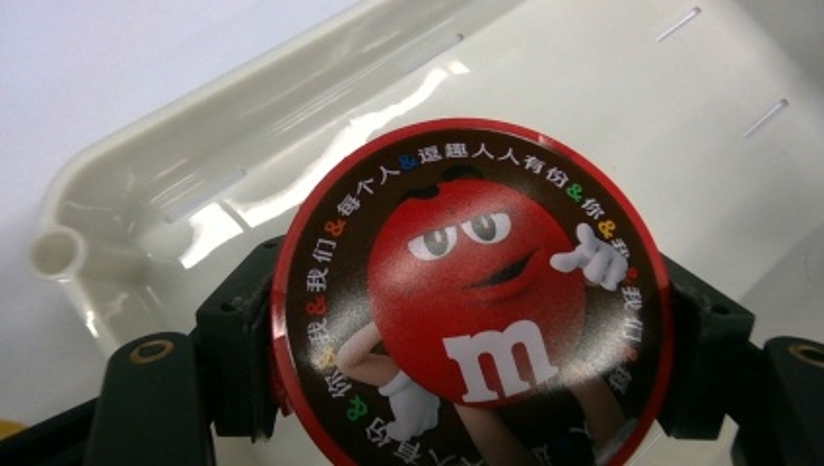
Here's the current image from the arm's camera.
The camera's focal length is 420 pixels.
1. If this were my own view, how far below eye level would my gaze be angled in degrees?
76
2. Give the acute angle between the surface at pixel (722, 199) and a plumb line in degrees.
88
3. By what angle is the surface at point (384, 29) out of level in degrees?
89
